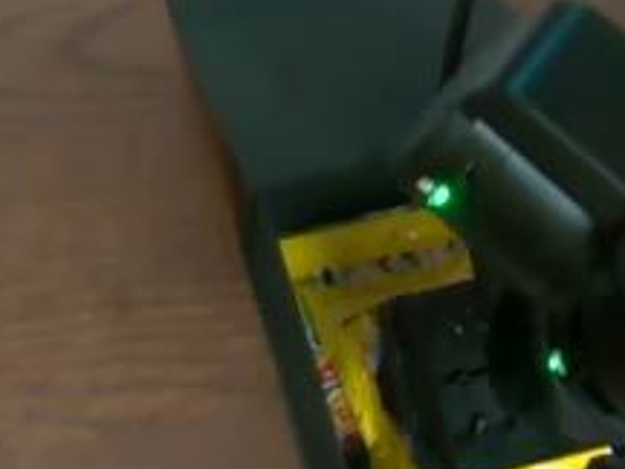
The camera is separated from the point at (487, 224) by 25.6 centimetres.
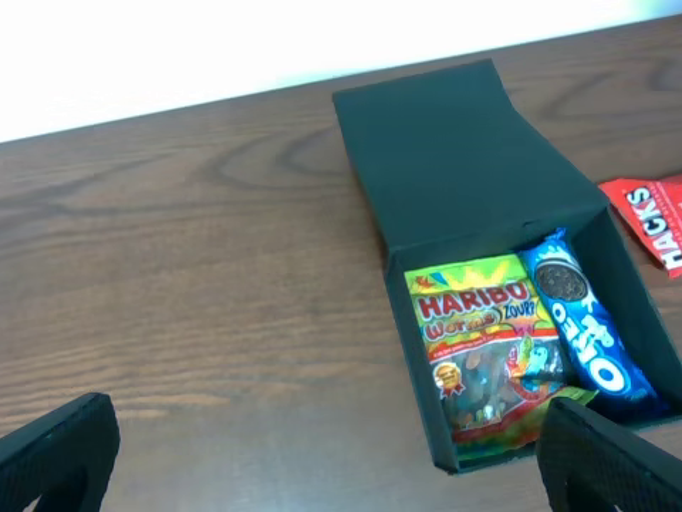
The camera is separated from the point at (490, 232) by 40.9 centimetres.
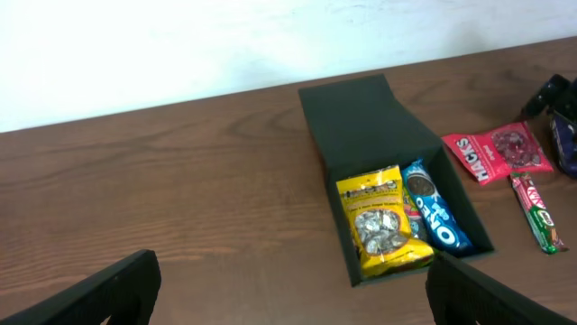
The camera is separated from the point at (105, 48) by 55.3 centimetres.
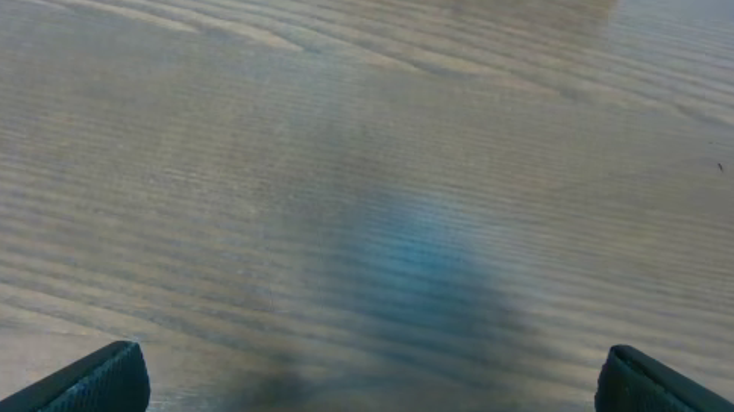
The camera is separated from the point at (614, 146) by 28.8 centimetres.
